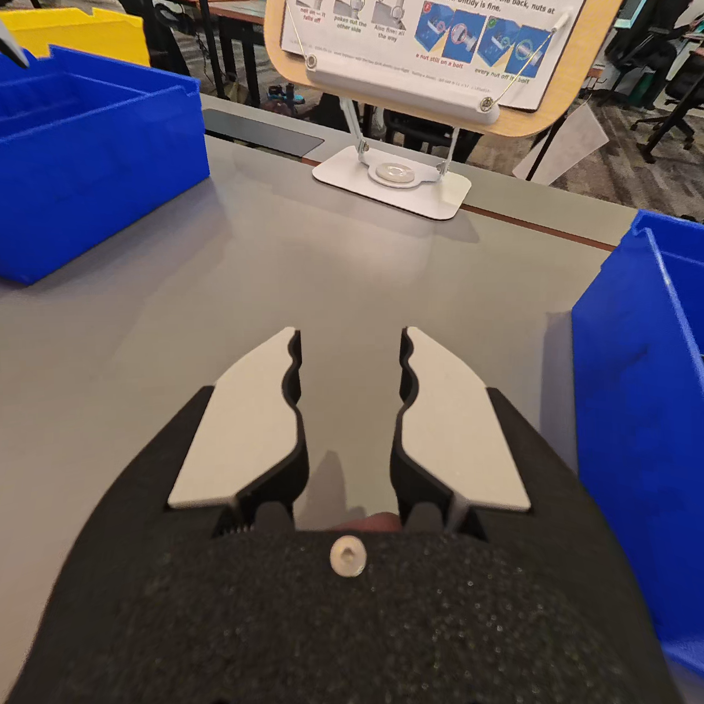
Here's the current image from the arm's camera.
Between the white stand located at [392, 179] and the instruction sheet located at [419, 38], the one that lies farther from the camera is the white stand.
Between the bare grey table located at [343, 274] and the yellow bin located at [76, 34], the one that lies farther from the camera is the yellow bin.
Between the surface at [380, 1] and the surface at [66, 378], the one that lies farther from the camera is the surface at [380, 1].
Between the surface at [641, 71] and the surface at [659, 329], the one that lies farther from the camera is the surface at [641, 71].
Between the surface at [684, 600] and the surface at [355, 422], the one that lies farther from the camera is the surface at [355, 422].
